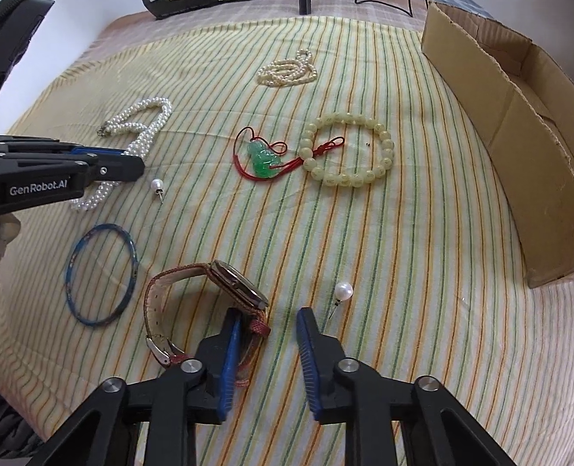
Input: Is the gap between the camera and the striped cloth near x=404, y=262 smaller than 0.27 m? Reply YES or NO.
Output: YES
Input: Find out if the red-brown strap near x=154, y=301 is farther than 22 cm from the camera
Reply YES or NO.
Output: NO
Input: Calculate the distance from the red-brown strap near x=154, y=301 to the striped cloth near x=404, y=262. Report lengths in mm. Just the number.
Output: 125
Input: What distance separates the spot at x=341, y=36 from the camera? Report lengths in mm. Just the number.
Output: 221
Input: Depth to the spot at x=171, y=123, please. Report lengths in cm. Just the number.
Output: 18.4
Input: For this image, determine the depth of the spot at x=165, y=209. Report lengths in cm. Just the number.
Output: 15.0
